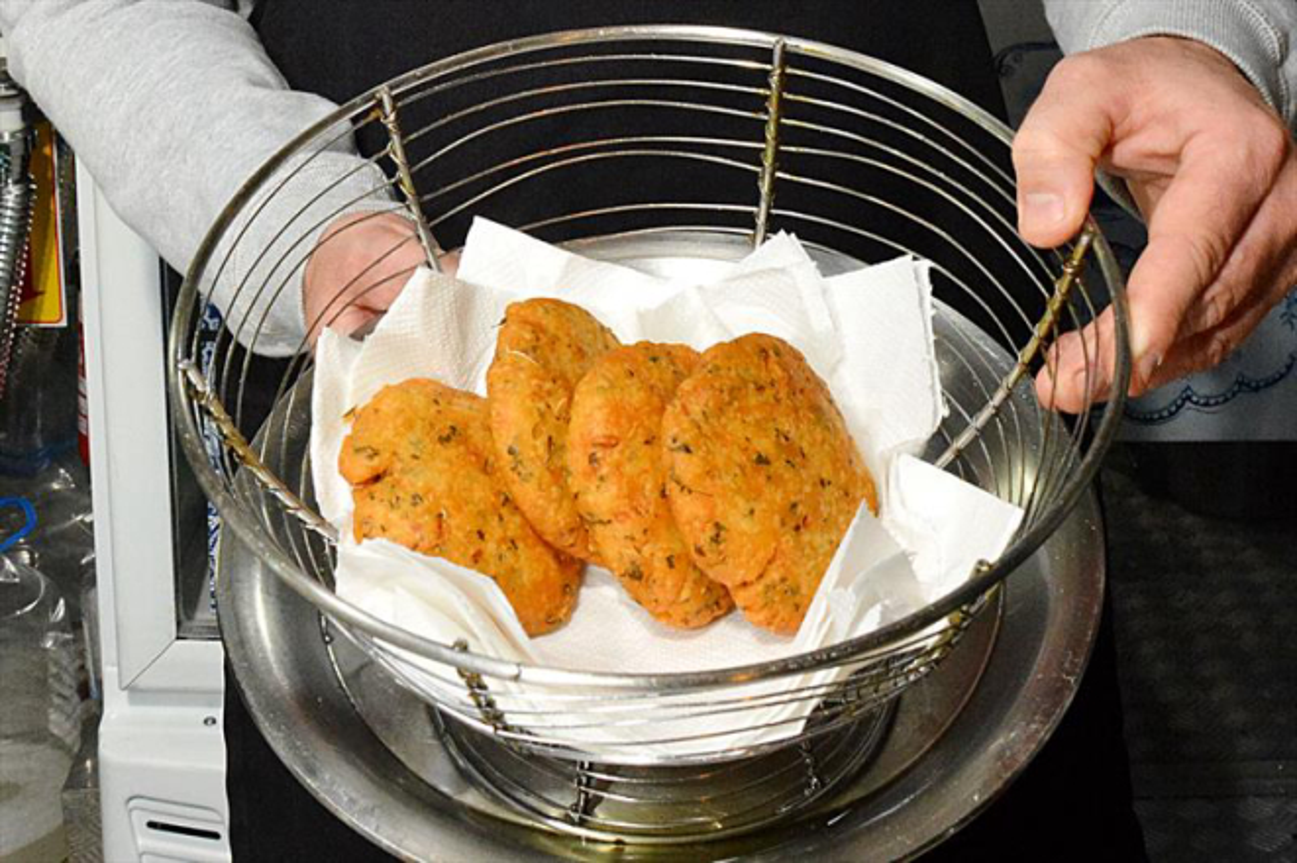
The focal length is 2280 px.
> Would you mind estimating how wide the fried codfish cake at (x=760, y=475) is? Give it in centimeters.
6.3
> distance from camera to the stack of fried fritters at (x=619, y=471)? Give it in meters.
0.730
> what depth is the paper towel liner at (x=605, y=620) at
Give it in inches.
29.9
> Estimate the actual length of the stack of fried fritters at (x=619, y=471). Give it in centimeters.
17.3
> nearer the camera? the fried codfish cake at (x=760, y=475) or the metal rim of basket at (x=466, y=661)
metal rim of basket
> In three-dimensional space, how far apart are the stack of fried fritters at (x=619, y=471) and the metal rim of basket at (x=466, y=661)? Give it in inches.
5.0
